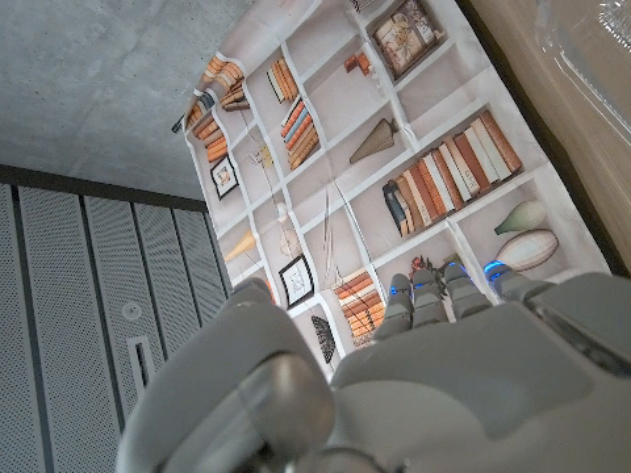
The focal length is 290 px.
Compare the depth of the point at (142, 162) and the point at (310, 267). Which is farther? The point at (142, 162).
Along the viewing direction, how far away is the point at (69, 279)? The point at (69, 279) sits about 126.8 cm away.
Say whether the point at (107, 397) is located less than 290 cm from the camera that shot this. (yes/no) yes
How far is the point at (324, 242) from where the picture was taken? Estimated at 73.8 cm.
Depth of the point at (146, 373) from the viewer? Estimated at 128.6 cm.
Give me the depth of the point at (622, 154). Depth: 30.4 cm.
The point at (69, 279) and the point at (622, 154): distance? Best guess: 164.7 cm.
